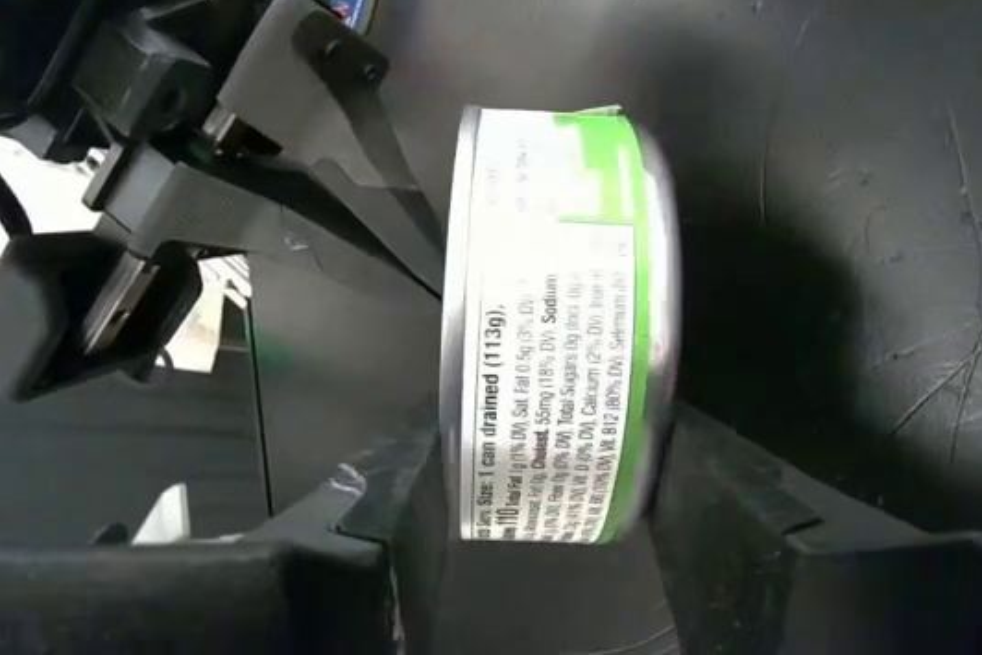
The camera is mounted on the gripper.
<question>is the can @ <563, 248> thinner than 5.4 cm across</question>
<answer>Yes.</answer>
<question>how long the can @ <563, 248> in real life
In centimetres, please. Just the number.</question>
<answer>7.2</answer>
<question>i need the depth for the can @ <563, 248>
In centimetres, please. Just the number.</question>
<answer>8.7</answer>
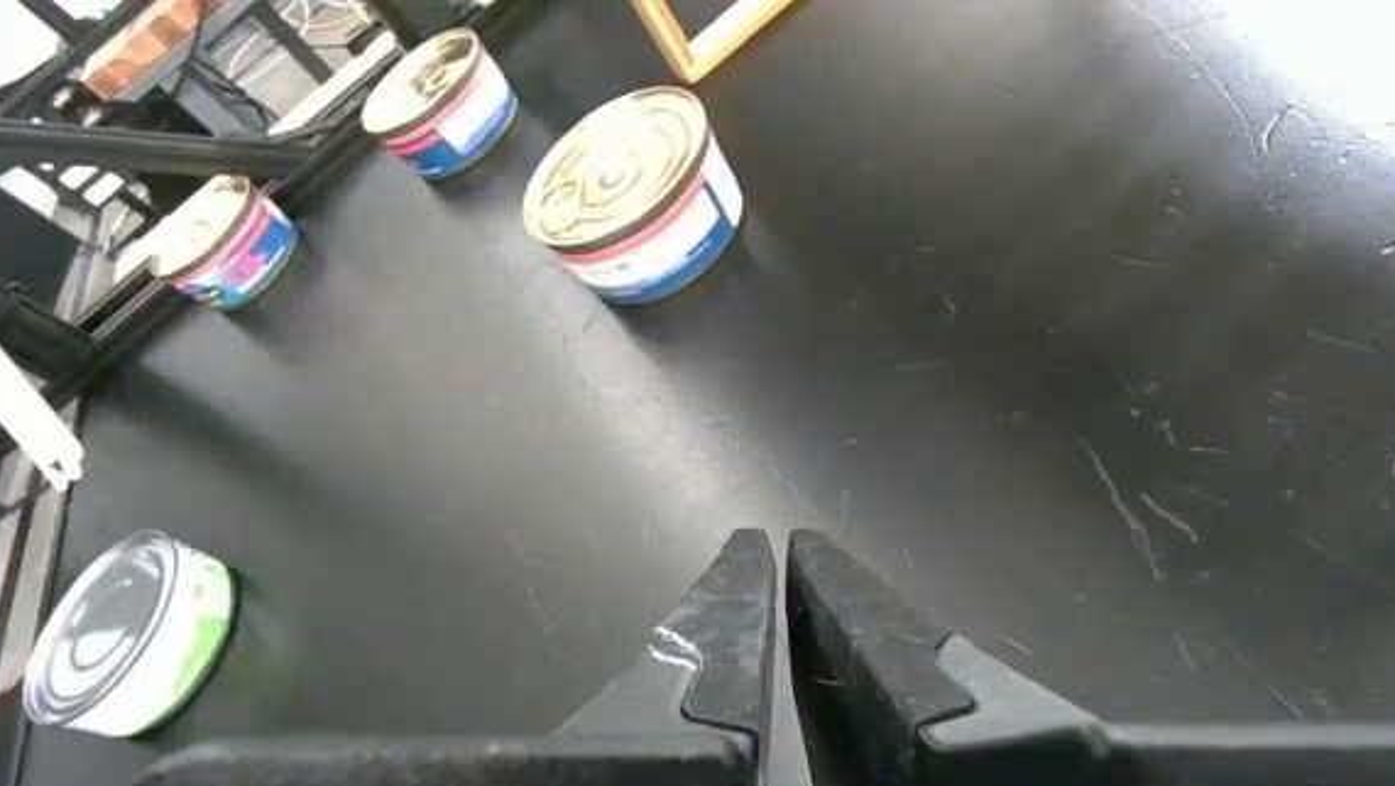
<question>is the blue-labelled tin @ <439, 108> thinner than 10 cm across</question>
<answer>Yes.</answer>
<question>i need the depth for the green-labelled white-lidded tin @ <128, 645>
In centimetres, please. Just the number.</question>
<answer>33.1</answer>
